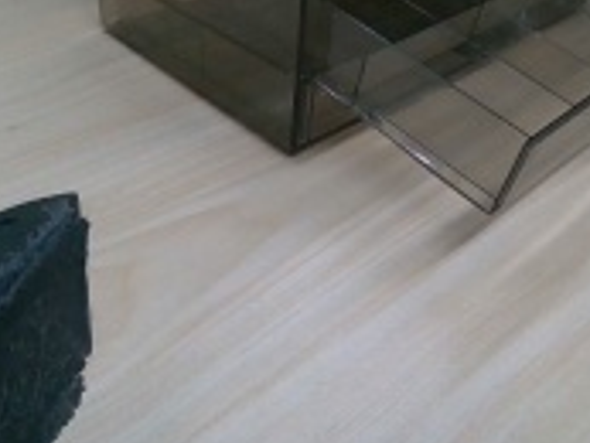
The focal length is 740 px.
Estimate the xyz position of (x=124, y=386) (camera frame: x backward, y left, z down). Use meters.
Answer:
(-0.213, 0.048, 0.047)

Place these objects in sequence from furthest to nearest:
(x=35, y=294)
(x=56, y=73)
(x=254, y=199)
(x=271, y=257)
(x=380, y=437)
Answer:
(x=56, y=73)
(x=254, y=199)
(x=271, y=257)
(x=380, y=437)
(x=35, y=294)

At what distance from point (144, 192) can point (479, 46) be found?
16.4 centimetres

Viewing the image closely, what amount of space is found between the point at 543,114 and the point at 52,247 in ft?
0.93

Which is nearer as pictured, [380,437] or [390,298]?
[380,437]

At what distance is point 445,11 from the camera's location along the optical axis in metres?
0.32

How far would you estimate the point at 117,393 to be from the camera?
21.1cm

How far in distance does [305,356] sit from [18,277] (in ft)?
0.50

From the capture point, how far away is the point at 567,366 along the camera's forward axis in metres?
0.23

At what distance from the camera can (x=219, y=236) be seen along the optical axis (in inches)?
10.23

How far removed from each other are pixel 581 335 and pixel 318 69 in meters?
0.13

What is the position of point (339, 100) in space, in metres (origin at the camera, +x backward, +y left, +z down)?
(-0.271, -0.017, -0.045)

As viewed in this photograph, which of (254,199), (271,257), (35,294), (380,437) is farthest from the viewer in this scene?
(254,199)

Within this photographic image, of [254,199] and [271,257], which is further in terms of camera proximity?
[254,199]

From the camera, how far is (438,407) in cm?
21.5

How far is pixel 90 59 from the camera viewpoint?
337mm

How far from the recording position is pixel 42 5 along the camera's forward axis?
0.37 m

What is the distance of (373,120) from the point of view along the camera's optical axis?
262mm

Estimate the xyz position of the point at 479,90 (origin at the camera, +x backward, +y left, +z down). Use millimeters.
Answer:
(-341, -86, -61)

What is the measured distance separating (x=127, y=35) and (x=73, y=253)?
27.0cm

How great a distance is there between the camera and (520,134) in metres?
0.22

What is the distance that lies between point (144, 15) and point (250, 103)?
0.07 meters

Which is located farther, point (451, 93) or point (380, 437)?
point (451, 93)
